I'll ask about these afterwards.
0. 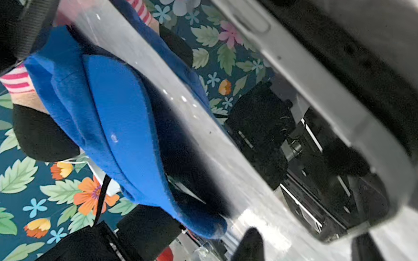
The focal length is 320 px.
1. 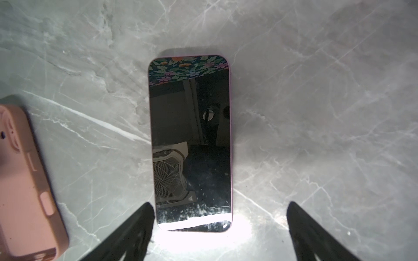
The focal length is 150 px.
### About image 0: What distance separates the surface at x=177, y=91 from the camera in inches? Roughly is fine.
8

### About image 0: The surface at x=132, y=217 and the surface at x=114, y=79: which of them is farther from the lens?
surface at x=132, y=217

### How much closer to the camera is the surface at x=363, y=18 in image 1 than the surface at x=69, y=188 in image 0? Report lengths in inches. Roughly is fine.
26

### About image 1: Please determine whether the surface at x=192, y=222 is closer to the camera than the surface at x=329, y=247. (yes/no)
no

